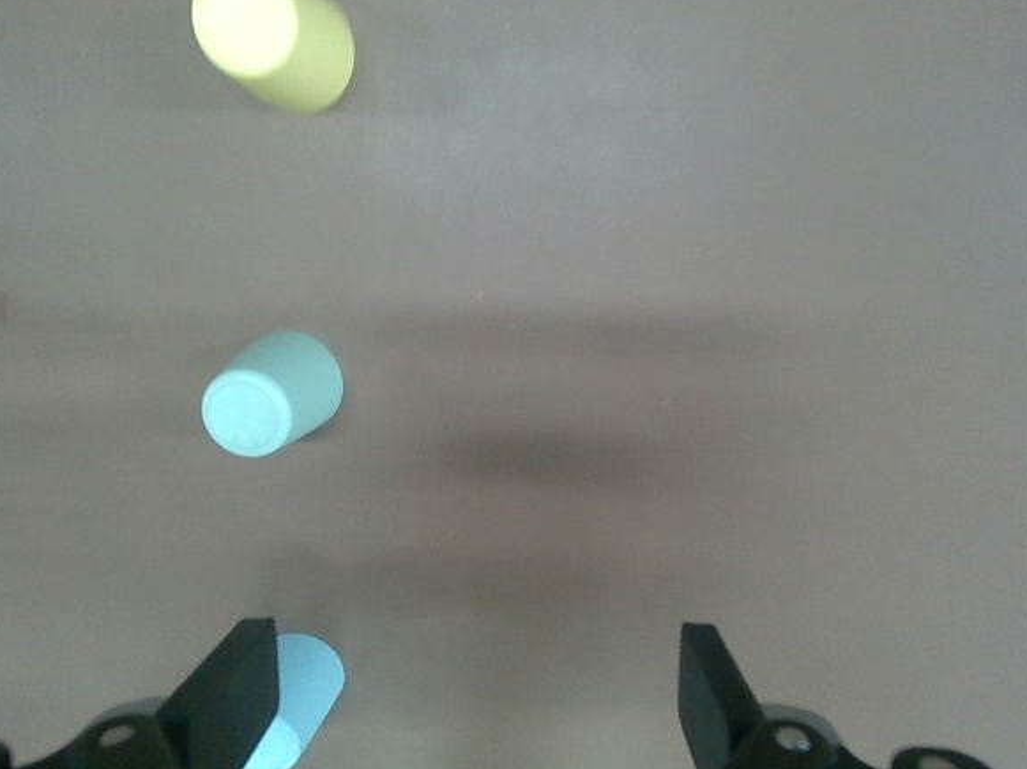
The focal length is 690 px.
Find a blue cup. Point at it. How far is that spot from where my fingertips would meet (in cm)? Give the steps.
Where the fingertips would meet: at (486, 639), depth: about 16.4 cm
Blue cup: at (281, 388), depth: about 41.8 cm
Forward = object depth - fingertip depth = 41.8 - 16.4 = 25.4 cm
Right of the fingertips: about -14.2 cm
Down from the fingertips: about -6.1 cm
Total distance = sqrt(forward^2 + right^2 + down^2) = sqrt(25.4^2 + (-14.2)^2 + (-6.1)^2) = 29.7 cm
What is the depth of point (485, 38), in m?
0.435
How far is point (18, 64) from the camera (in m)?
0.443
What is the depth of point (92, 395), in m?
0.502
